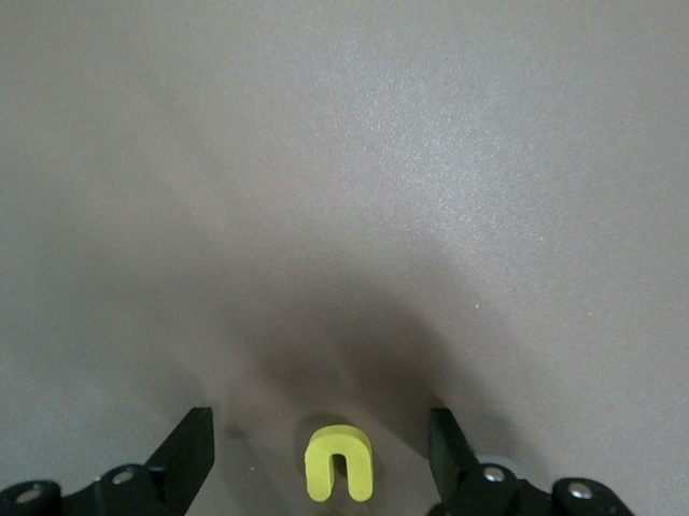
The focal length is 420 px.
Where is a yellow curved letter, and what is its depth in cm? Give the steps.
Position in the image: (338, 440)
Edge pixels: (305, 463), (371, 463)
Span in the image = 371 - 305 = 66 px
Actual span ≈ 2.4 cm
Distance = focal length × actual span / span in the image = 420 × 2.4 / 66 = 15.3 cm
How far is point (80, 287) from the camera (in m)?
0.157
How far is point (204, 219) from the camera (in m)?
0.150
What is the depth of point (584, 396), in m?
0.141
